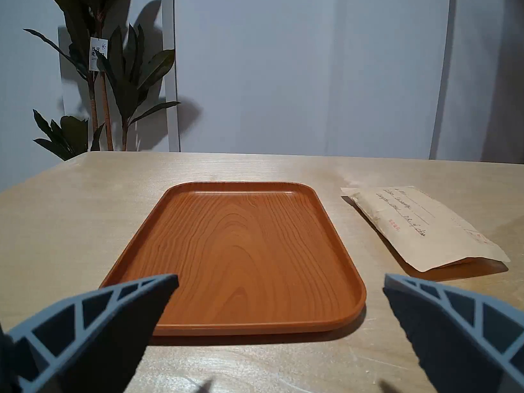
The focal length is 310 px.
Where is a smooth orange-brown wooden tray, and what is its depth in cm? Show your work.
Location: (258, 258)
Edge pixels: (117, 260), (348, 256)
Size in the image = √((348 − 117)² + (260 − 256)²) = 231 px
Actual size ≈ 17.3 cm
Distance from the camera = focal length × actual size ÷ size in the image = 310 × 17.3 ÷ 231 = 23.2 cm
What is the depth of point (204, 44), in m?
1.496
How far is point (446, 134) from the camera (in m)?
1.770
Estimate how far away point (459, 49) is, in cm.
162.3
